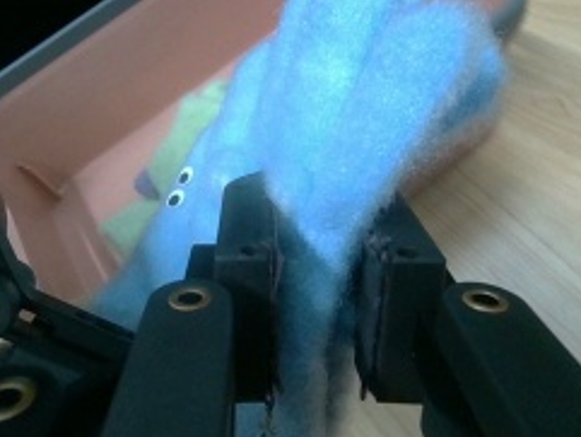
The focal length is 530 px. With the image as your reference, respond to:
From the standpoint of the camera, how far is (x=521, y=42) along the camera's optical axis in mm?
316

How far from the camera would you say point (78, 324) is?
0.271 ft

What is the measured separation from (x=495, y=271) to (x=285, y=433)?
184 mm

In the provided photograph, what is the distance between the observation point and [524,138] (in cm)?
28.1

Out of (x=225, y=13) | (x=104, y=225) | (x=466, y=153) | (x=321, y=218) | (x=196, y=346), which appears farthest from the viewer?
(x=225, y=13)

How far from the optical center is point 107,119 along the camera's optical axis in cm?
34.1

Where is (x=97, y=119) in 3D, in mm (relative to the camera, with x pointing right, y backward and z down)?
(-128, -337, -66)

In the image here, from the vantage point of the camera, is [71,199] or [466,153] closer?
[466,153]

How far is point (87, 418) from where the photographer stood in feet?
0.196

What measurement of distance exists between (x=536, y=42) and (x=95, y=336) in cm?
31.5

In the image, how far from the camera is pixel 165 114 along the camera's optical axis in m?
0.361

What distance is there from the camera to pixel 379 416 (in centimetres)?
22.8

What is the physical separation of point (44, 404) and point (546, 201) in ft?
0.841

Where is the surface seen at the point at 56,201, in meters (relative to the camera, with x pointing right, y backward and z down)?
(-0.156, -0.338, -0.011)

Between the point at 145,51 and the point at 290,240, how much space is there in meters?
0.280

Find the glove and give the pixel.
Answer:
(372, 88)

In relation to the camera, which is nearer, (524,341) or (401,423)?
(524,341)

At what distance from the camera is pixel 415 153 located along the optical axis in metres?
0.084

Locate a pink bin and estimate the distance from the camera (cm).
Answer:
(143, 61), 33.2 cm
